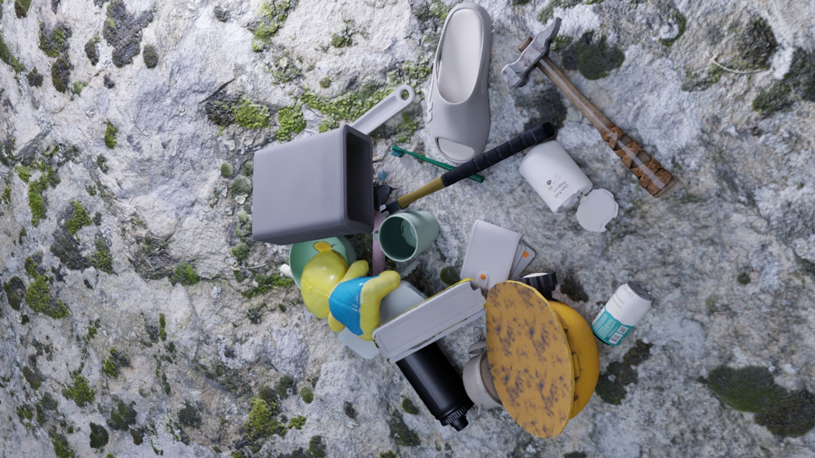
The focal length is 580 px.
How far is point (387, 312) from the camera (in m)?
1.09
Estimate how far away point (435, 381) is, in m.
1.08
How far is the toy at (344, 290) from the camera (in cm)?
107.7
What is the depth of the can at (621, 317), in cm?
93.1
